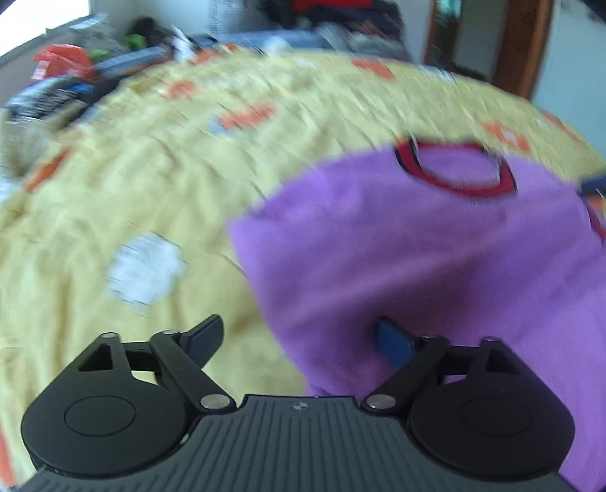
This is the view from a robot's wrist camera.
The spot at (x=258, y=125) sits 31.1 cm from the camera.
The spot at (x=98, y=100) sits 42.6 cm from the camera.
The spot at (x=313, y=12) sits 135.4 cm from the camera.
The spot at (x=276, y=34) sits 74.8 cm from the camera.
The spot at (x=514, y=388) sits 5.4 cm from the camera.
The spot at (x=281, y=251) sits 18.5 cm from the camera.
